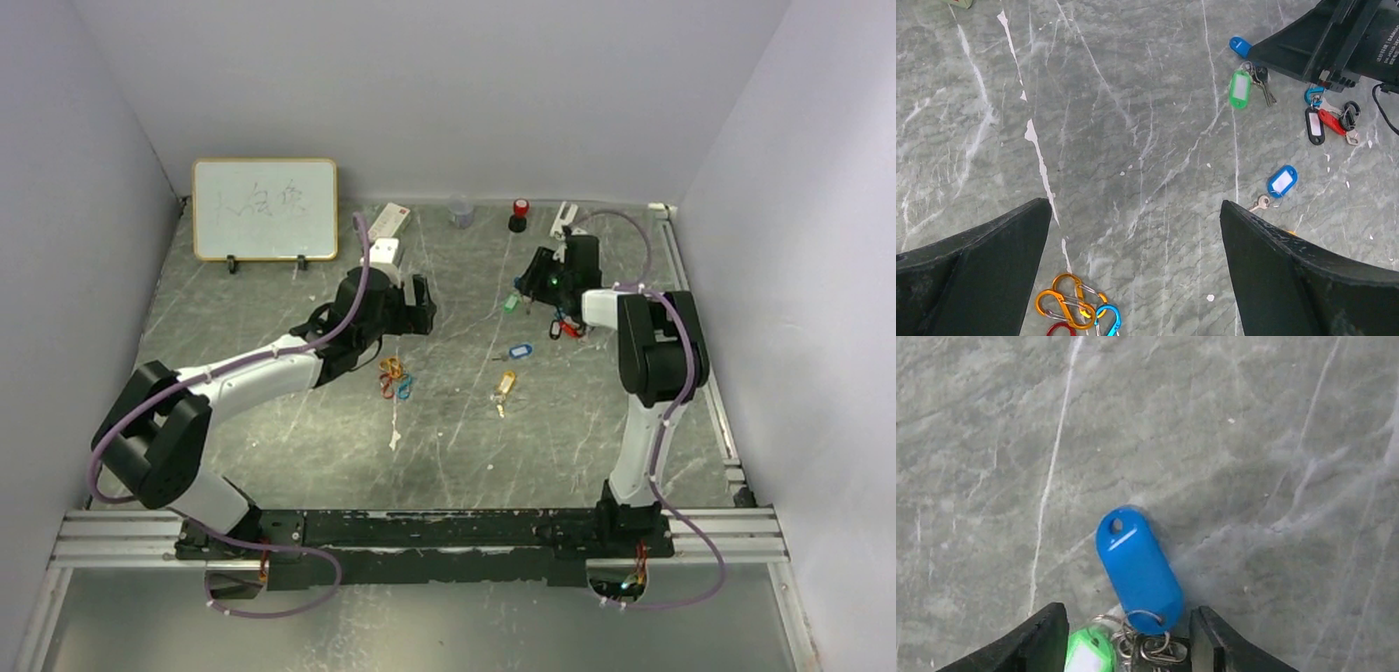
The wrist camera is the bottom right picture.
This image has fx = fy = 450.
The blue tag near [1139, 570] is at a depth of 156 millimeters.
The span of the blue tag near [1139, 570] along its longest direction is 49 millimeters.
